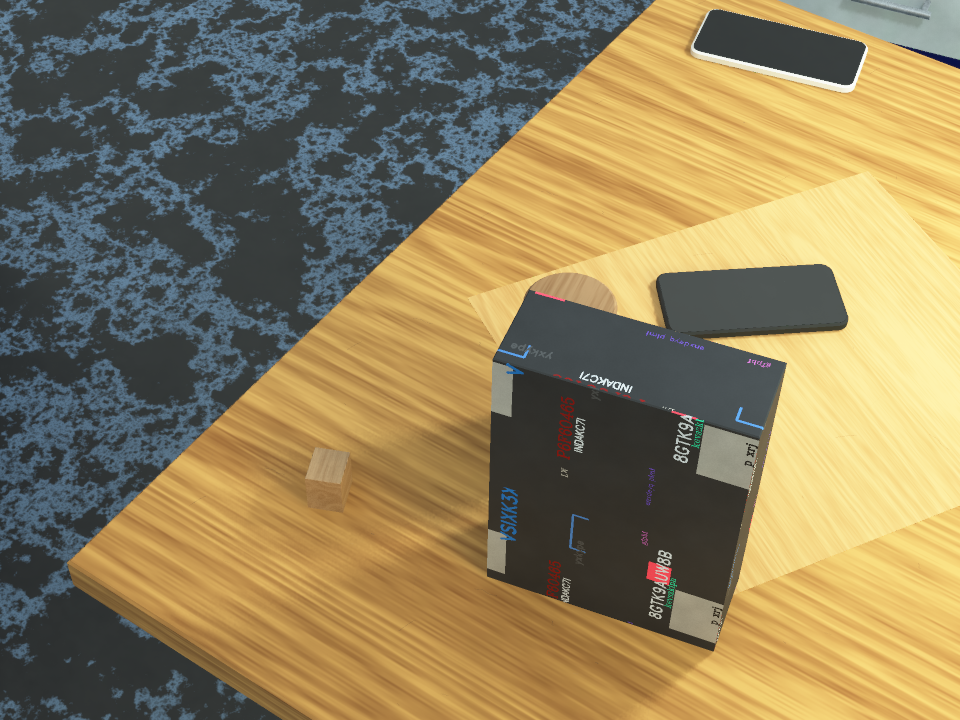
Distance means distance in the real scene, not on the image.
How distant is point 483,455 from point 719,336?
0.702ft

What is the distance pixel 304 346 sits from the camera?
123.1 centimetres

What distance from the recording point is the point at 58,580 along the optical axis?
6.071 feet

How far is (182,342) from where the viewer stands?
2.103 m

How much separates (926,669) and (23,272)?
1.488m

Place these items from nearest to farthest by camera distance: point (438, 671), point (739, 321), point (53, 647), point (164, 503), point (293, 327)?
point (438, 671)
point (164, 503)
point (739, 321)
point (53, 647)
point (293, 327)

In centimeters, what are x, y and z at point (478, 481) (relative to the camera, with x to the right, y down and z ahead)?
(-0.1, 8.6, 114.5)

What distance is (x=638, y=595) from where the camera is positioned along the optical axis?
1.039 metres

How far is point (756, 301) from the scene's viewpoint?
4.124ft

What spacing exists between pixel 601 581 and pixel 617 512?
76mm

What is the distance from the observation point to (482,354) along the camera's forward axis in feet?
4.027

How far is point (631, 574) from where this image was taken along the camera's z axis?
3.367ft

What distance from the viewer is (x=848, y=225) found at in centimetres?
132.9

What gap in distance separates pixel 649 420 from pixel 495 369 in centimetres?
9.3

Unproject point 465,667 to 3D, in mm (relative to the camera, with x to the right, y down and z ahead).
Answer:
(-9, 197, 1043)

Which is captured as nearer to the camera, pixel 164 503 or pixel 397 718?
pixel 397 718

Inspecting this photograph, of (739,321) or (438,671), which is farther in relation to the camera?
(739,321)
